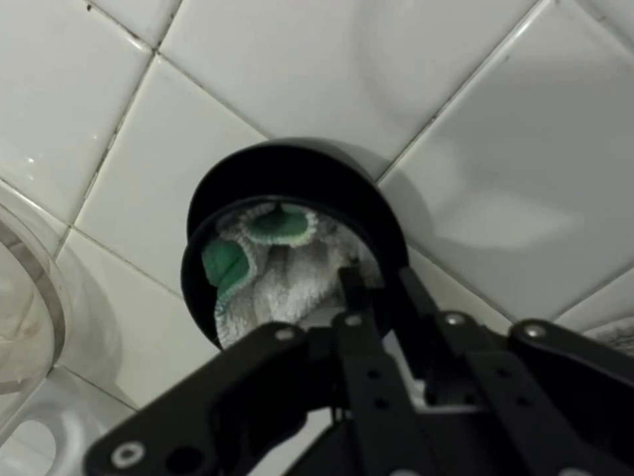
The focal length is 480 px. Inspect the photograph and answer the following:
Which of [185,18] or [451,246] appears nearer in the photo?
[185,18]

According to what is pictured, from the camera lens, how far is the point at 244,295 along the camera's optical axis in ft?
0.579

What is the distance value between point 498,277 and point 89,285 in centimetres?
22.6

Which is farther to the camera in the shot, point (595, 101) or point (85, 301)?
point (85, 301)

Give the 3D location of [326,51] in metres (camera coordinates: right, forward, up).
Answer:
(0.004, 0.198, 0.076)

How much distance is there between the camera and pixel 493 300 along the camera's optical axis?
24.2 cm

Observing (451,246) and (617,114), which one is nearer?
(617,114)

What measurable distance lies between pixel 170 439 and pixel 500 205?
0.178m

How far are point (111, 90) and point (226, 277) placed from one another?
111mm

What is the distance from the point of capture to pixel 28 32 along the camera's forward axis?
0.697ft

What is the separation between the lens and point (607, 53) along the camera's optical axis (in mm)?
184

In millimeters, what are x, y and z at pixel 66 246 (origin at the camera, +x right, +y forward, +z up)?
(-143, 269, -5)

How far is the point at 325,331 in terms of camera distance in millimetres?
131

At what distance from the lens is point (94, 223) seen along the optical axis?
258mm

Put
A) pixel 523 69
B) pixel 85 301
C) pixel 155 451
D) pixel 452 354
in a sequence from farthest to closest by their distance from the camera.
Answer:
pixel 85 301
pixel 523 69
pixel 452 354
pixel 155 451

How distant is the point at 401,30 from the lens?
190mm

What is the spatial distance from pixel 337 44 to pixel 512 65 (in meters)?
0.068

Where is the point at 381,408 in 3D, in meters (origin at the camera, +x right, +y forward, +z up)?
(0.012, 0.089, -0.031)

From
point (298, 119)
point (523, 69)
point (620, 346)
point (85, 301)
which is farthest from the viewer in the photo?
point (85, 301)

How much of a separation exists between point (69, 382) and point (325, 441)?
25.8 centimetres

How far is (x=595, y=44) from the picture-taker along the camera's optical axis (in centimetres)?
18.4

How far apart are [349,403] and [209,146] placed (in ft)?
0.540

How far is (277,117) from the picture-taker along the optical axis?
8.43 inches
